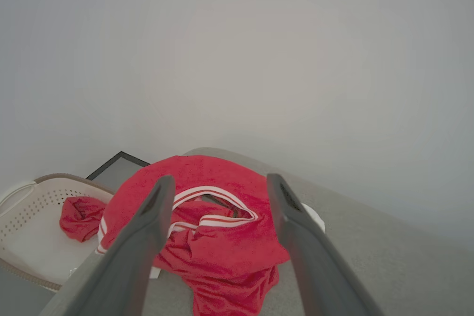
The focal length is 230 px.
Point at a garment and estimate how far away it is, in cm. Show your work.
Position in the image: (82, 208)
Edges: (73, 238), (87, 197)
Size in the image = √((87 - 73)² + (238 - 197)²) = 43 px
True size ≈ 10.7 cm
Distance = focal length × true size / size in the image = 230 × 10.7 / 43 = 57.2 cm
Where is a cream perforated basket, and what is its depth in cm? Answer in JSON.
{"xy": [23, 241], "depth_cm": 56.7}
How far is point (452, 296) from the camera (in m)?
0.324
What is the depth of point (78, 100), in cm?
63.4
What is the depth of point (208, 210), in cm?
32.9
